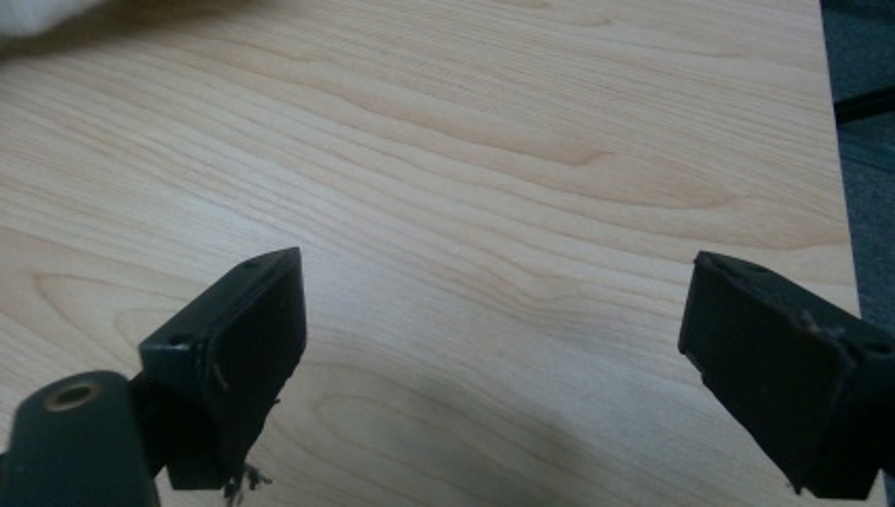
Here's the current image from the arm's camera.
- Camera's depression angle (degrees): 57
